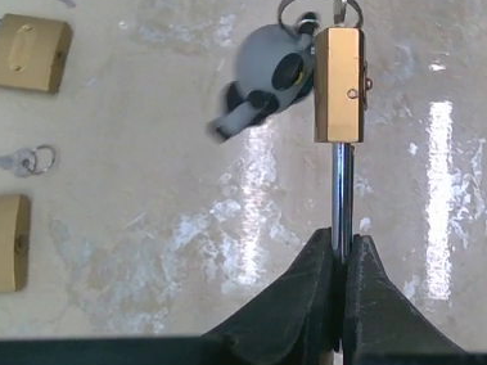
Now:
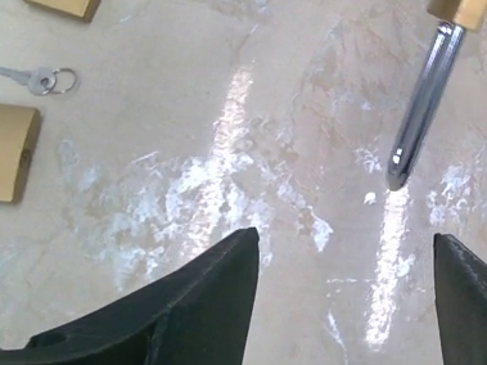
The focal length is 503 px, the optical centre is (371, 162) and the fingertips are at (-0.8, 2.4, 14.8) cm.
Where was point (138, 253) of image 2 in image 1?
[143, 318]
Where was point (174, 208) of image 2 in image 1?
[170, 268]
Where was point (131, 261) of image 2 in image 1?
[139, 326]
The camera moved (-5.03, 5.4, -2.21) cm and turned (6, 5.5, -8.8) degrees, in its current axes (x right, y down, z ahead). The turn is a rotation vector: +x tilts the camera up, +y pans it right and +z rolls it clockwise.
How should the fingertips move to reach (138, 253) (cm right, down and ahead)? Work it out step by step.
In image 1: (143, 318)
Lens distortion: small
With the camera's turn undone = (143, 318) rotated by (-6, -5.5, 8.8) degrees = (44, 343)
Disparity in x = 44 - 138 = -94 px
Pixels from centre = 44 - 371 = -327 px
Depth = (focal length × move right - pixels from centre × move ahead) / disparity = (503 × (-5.03) - (-327) × (-2.21)) / (-94) = (-2530.09 - 722.67) / (-94) = -3252.76 / (-94) = 34.6 cm
Right of the camera ≈ -16.2 cm
Down from the camera ≈ 6.4 cm
From the fingertips = (right, down, depth) - fingertips = (-16.2, 6.4, 34.6) - (-0.8, 2.4, 14.8) = (-15.4, 4.0, 19.8) cm
Would the fingertips close on that exact spot? no
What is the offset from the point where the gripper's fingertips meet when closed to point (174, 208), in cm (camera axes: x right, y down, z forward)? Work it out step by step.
In image 1: (170, 268)
Lens distortion: small
With the camera's turn undone = (170, 268) rotated by (-6, -5.5, 8.8) degrees = (86, 292)
Disparity in x = 86 - 174 = -88 px
Pixels from centre = 86 - 371 = -285 px
Depth = (focal length × move right - pixels from centre × move ahead) / disparity = (503 × (-5.03) - (-285) × (-2.21)) / (-88) = (-2530.09 - 629.85) / (-88) = -3159.94 / (-88) = 35.9 cm
Right of the camera ≈ -14.2 cm
Down from the camera ≈ 3.4 cm
From the fingertips = (right, down, depth) - fingertips = (-14.2, 3.4, 35.9) - (-0.8, 2.4, 14.8) = (-13.4, 1.0, 21.1) cm
Would the fingertips close on that exact spot? no
